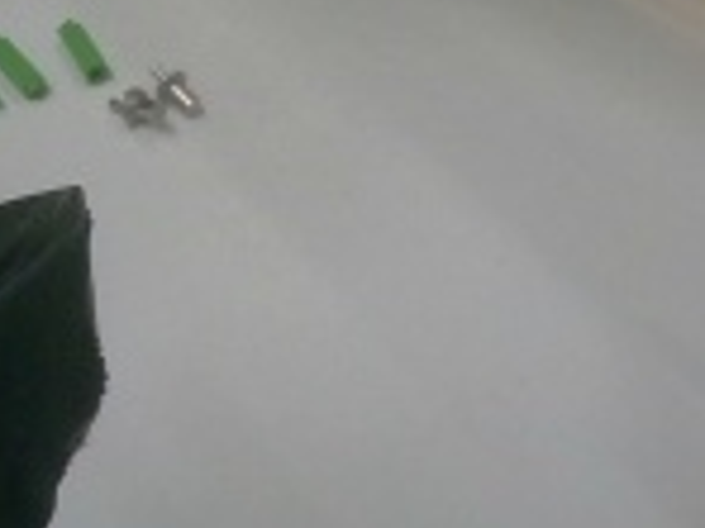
**Depth of the point at (288, 83) from the viewer? [metres]**
0.274

**Estimate, in the real 3D scene, the distance from the point at (340, 387) to the point at (635, 130). [metres]**
0.111

**How far off is the point at (635, 130) from whoever took this picture? [metres]**
0.262

**The point at (288, 83) from the point at (59, 225), distance? [metres]**
0.198

**Which is nearer to the camera, would you say: the point at (364, 497) or the point at (59, 225)?**
point at (59, 225)

**Along the viewing direction, how far away is the point at (354, 116)? [metres]**
0.265

**Could you figure out which of the point at (292, 64) and the point at (340, 387) is farther away?**
point at (292, 64)

**Using depth, how far is the point at (292, 64) from the point at (354, 116)? [metres]**
0.029

